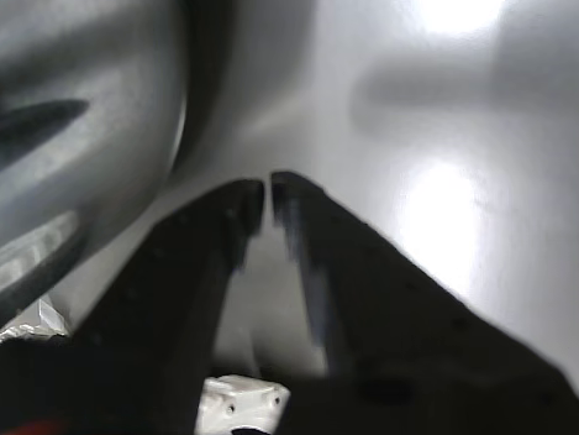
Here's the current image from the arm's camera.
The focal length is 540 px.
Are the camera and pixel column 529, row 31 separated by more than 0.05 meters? Yes.
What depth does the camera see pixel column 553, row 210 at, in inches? 4.7 inches.
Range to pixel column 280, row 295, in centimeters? 20.1 centimeters.
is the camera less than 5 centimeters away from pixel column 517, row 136 No.
